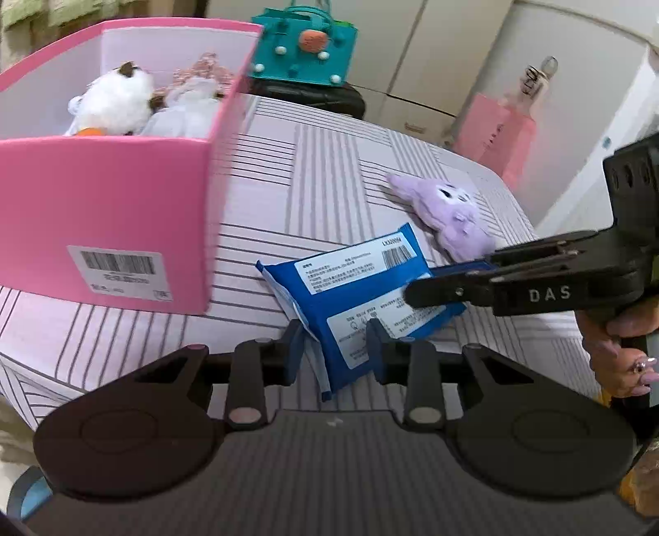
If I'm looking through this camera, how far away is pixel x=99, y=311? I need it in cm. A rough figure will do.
14 cm.
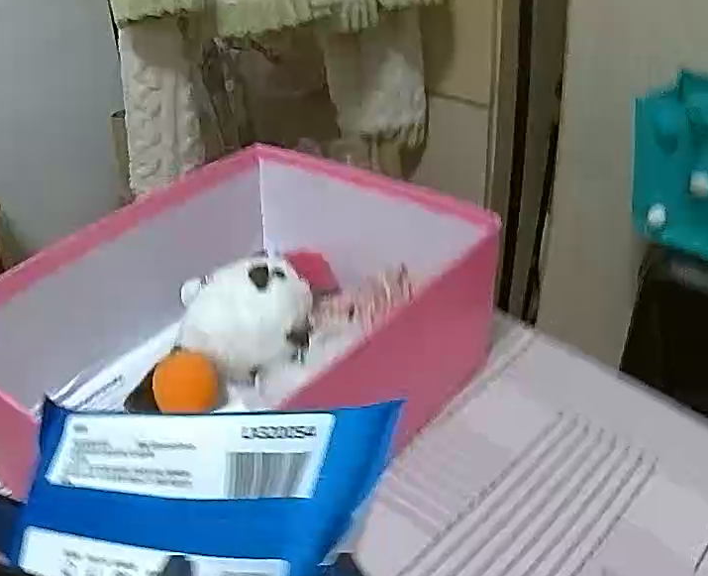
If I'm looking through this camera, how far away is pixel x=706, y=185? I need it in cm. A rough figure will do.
83 cm.
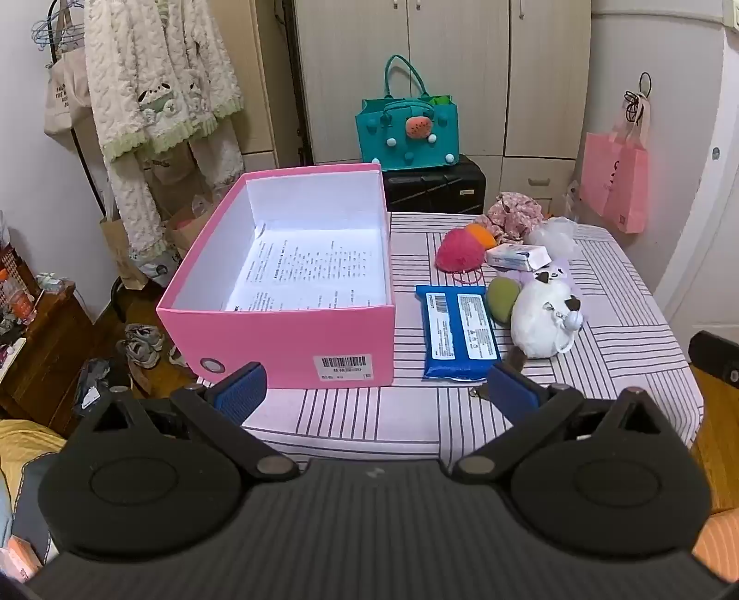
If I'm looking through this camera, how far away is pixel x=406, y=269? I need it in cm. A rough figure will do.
45 cm.
